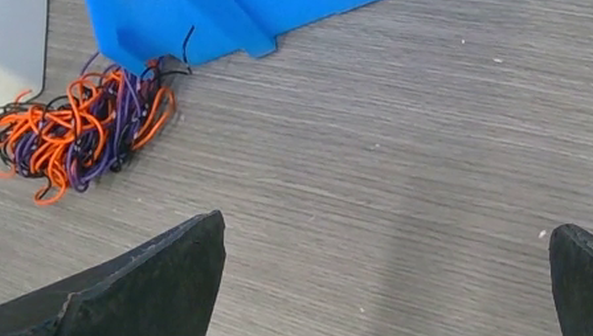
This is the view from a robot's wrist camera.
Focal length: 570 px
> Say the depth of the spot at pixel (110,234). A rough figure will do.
343 millimeters
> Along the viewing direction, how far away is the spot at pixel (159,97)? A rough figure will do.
345 millimeters
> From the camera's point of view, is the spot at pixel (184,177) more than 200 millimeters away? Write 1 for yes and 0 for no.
1
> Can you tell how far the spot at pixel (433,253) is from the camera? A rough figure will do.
265 millimeters
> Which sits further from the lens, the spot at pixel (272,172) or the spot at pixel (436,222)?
The spot at pixel (272,172)
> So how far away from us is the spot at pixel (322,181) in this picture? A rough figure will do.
299 millimeters
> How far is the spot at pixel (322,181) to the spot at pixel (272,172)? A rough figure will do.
30 millimeters
